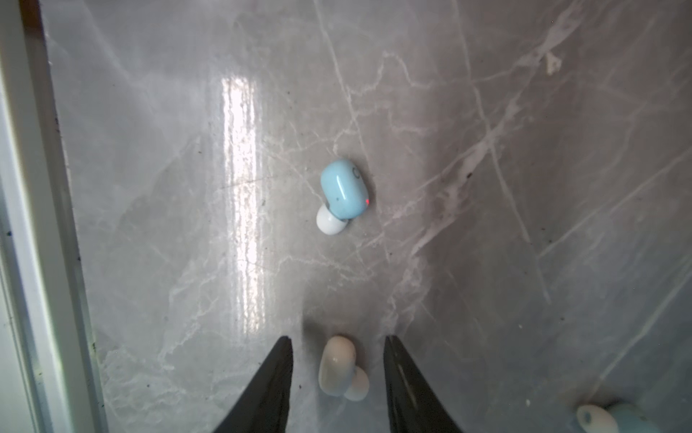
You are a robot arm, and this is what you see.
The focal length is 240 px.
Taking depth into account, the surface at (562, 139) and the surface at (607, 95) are 0.022 m apart.
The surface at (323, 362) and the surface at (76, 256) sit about 0.121 m from each other.
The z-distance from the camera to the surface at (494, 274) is 0.104 m.
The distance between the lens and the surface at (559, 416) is 0.112 m.
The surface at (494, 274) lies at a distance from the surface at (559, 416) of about 0.074 m.
